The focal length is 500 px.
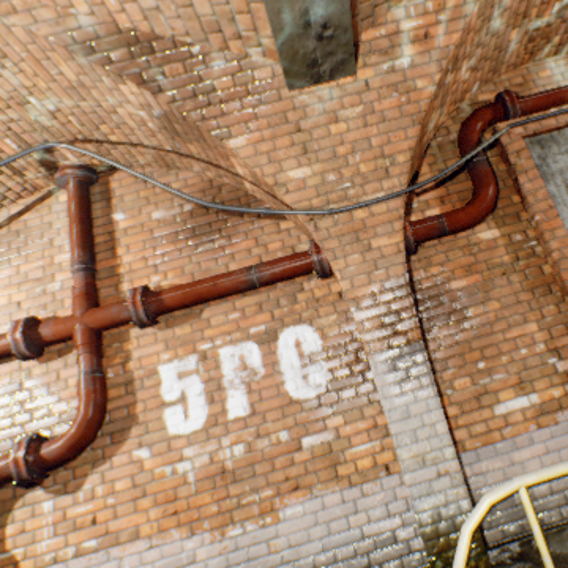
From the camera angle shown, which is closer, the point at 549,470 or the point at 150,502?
the point at 549,470

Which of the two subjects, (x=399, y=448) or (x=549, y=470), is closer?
(x=549, y=470)

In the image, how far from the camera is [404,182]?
4.19 meters

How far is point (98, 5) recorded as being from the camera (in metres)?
3.46

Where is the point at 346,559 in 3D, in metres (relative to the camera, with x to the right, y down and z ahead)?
(0.49, 2.03, 3.89)

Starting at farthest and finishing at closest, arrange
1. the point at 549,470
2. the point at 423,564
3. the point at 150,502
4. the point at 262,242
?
the point at 262,242
the point at 150,502
the point at 423,564
the point at 549,470

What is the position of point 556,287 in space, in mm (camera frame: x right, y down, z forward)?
(2394, 36, 4118)

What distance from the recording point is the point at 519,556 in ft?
11.6

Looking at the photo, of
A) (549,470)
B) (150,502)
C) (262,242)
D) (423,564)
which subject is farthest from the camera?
(262,242)

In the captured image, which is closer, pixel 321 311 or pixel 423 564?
pixel 423 564

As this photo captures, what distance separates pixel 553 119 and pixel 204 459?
437 cm

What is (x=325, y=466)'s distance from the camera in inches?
162

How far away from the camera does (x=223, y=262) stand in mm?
4816

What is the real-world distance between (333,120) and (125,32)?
5.32ft

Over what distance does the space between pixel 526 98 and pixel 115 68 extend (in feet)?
11.9

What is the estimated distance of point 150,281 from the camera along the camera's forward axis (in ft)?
16.1

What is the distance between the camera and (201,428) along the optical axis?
440 cm

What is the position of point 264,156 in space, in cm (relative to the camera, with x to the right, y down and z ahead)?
(-14, -107, 421)

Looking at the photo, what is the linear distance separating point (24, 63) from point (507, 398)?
14.7 feet

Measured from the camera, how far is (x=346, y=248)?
14.0 feet

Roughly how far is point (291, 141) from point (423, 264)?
1.59m

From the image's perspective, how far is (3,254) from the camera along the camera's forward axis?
5284mm

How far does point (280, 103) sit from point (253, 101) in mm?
210
